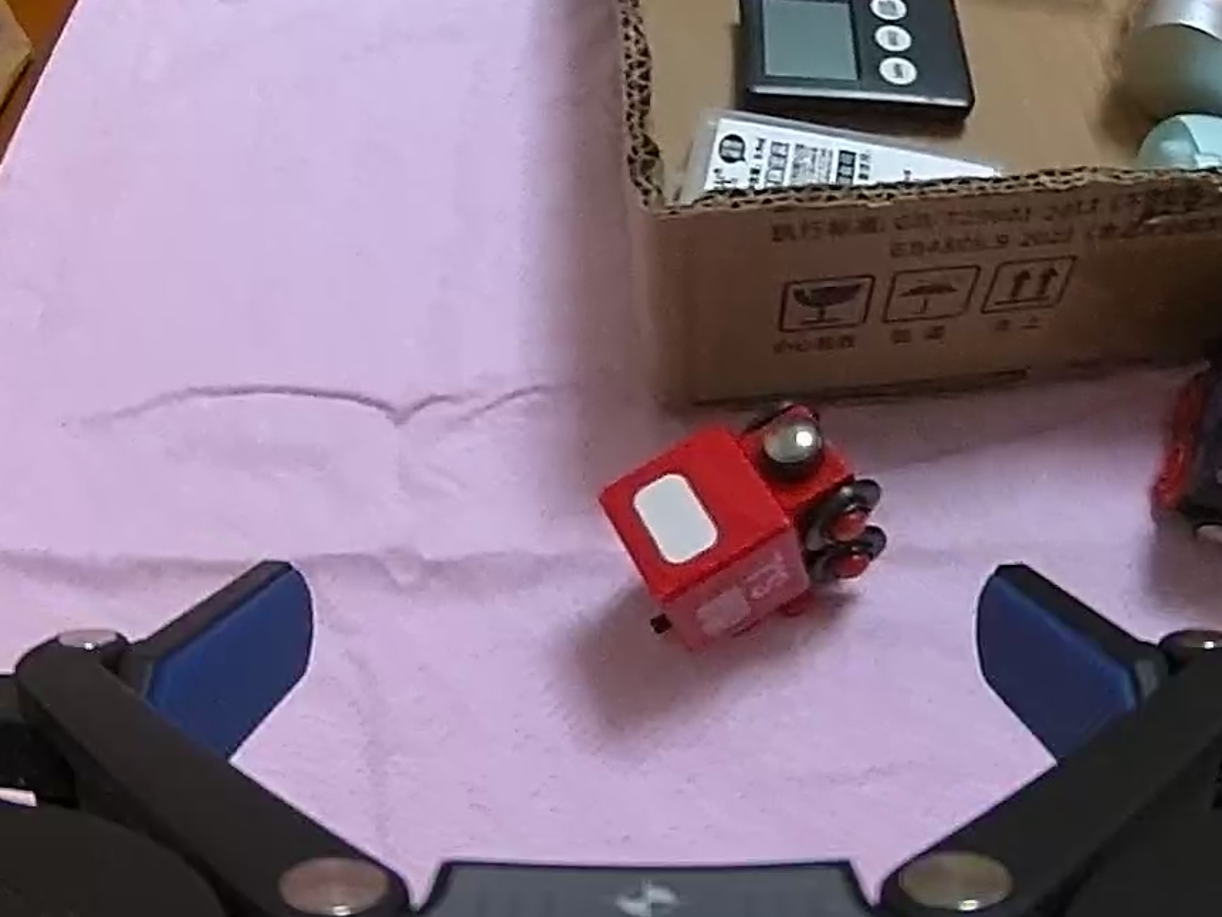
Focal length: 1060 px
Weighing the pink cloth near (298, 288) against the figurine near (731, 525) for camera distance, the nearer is the figurine.
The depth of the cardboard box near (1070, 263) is 22 centimeters.
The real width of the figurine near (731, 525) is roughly 4 centimeters.
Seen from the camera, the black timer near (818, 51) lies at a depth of 29 centimeters.
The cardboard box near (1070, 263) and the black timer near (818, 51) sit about 11 centimeters from each other.
